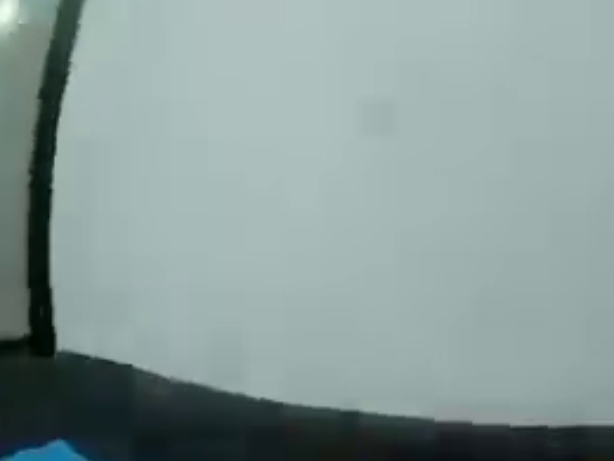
<question>please estimate depth for the surface at [563, 280]
Use cm.</question>
<answer>approx. 48.5 centimetres</answer>
<question>what is distance between the surface at [612, 117] and the surface at [112, 161]
Use cm.</question>
<answer>approx. 86.3 centimetres</answer>
<question>Where along the depth axis is the surface at [400, 275], counting from the camera (cm)?</question>
<answer>approx. 59.4 centimetres</answer>
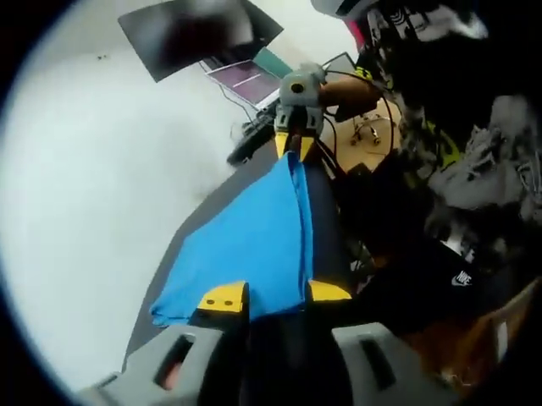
<question>please estimate depth for the surface at [320, 128]
Use cm.</question>
<answer>approx. 28.7 centimetres</answer>
<question>what is distance between the surface at [188, 163] and the surface at [319, 115]
Use cm.</question>
<answer>approx. 95.4 centimetres</answer>
<question>Where along the depth axis is the surface at [212, 146], counting from the camera (cm)?</question>
<answer>approx. 128.7 centimetres</answer>
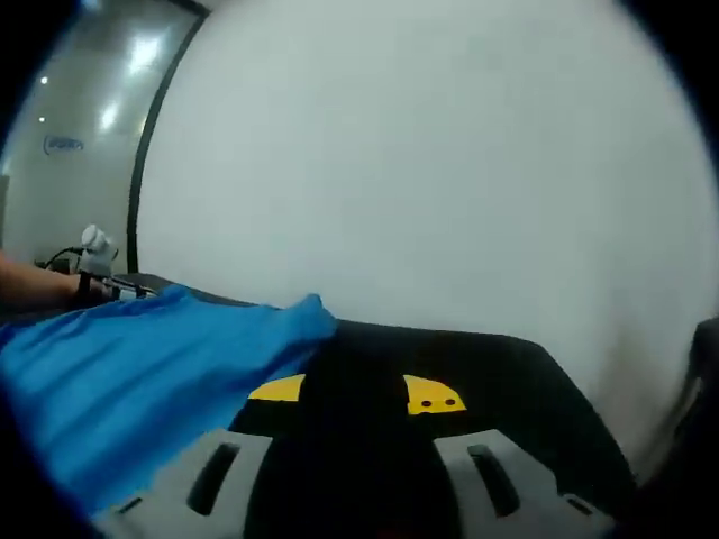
<question>please estimate depth for the surface at [547, 212]
Use cm.</question>
<answer>approx. 25.1 centimetres</answer>
<question>what is distance between the surface at [381, 139] and the surface at [411, 356]
Use cm.</question>
<answer>approx. 30.3 centimetres</answer>
<question>Where along the depth axis is the surface at [381, 139], counting from the camera (cm)?</question>
<answer>approx. 32.2 centimetres</answer>
